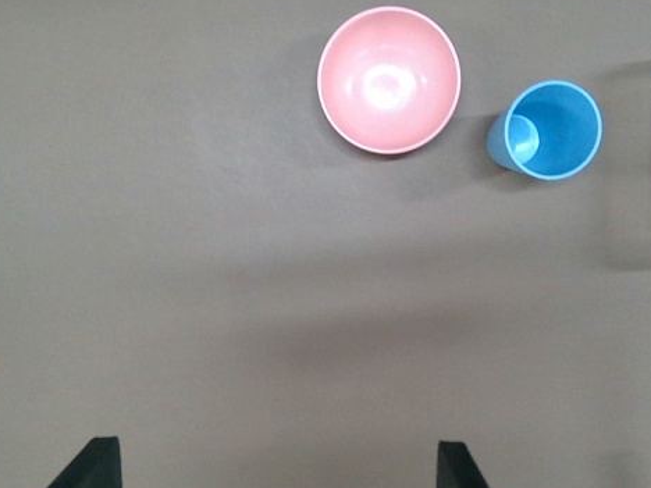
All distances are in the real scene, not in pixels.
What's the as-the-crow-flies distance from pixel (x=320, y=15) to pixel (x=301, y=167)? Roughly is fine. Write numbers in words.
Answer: One hundred fifty-seven millimetres
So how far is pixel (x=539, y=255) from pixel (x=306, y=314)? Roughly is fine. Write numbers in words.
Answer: Two hundred fifty-nine millimetres
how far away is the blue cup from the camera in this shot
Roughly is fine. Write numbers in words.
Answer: Five hundred thirty-nine millimetres
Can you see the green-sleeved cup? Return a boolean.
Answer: False
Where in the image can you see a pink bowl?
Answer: (x=387, y=79)
